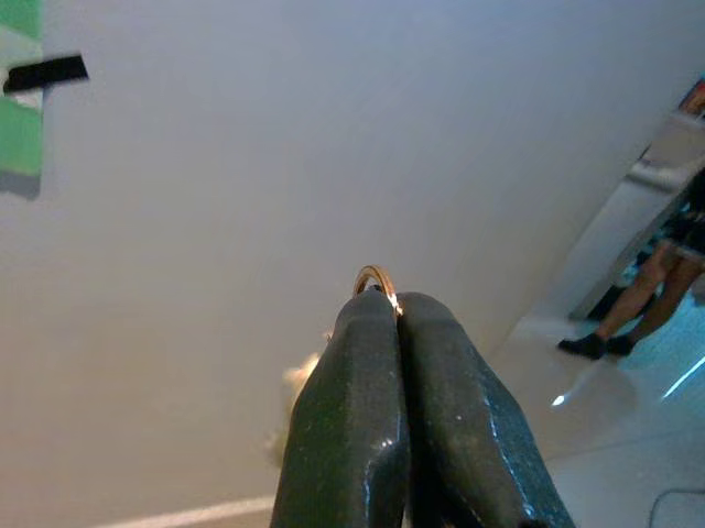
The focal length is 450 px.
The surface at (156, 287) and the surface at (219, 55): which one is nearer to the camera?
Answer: The surface at (219, 55)
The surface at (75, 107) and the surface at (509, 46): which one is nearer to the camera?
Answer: The surface at (75, 107)
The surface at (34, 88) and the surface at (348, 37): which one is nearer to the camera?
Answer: The surface at (34, 88)
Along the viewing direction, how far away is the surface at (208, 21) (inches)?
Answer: 12.1 inches
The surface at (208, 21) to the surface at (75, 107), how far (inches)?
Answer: 4.3 inches
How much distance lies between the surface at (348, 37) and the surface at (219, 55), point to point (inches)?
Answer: 4.0 inches
